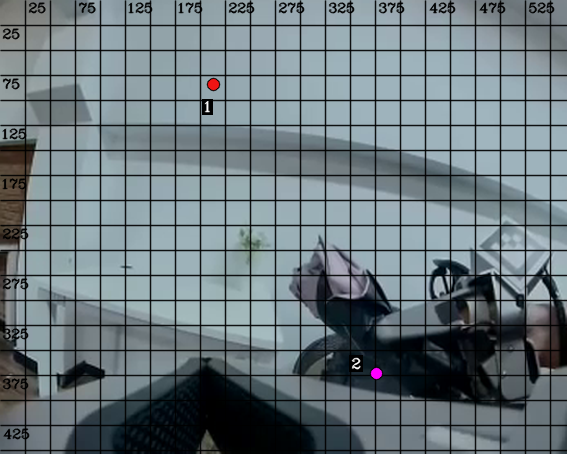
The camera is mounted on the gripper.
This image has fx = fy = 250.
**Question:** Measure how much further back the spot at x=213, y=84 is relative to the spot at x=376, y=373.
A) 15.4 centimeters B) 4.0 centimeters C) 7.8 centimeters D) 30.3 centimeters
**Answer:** A) 15.4 centimeters

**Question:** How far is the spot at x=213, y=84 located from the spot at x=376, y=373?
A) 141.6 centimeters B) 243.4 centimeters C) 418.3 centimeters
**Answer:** A) 141.6 centimeters

